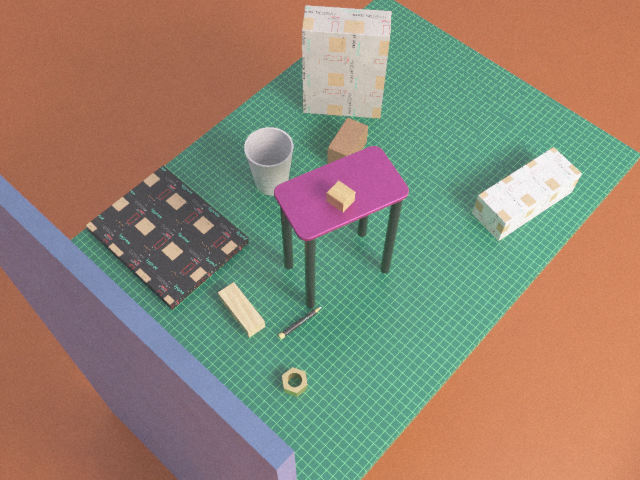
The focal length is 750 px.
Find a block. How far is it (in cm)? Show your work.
Pixel: (241, 309)
Endpoints: (225, 288), (257, 330)
Apparent size = √((257 - 225)² + (330 - 288)²) = 53 px
Actual size ≈ 9.5 cm
Distance from the camera = focal length · actual size / apparent size = 750 · 9.5 / 53 = 134.4 cm
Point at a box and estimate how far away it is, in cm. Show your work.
Pixel: (167, 236)
Endpoints: (131, 271), (201, 198)
Apparent size = √((201 - 131)² + (271 - 198)²) = 101 px
Actual size ≈ 18.8 cm
Distance from the camera = focal length · actual size / apparent size = 750 · 18.8 / 101 = 139.6 cm
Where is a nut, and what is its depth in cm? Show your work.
Pixel: (290, 375)
Endpoints: (294, 368), (294, 395)
Apparent size = 395 - 368 = 27 px
Actual size ≈ 4.4 cm
Distance from the camera = focal length · actual size / apparent size = 750 · 4.4 / 27 = 122.2 cm
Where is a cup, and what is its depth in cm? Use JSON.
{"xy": [269, 153], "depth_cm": 141.1}
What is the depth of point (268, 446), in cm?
58.8
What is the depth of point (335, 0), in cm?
277.1
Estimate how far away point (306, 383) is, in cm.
121.2
